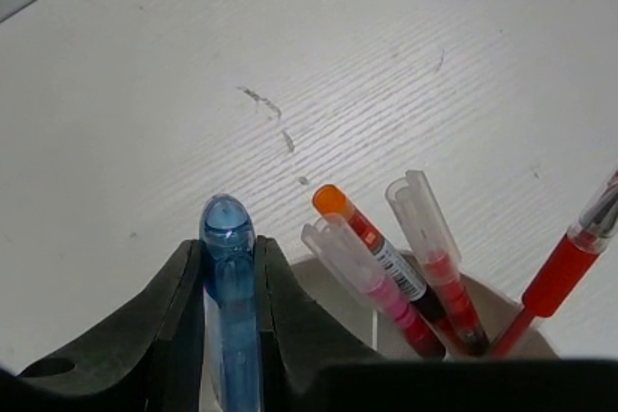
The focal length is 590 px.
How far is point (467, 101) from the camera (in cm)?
30.7
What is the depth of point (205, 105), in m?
0.32
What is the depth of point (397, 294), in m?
0.20
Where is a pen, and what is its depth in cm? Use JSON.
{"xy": [587, 238], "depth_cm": 16.4}
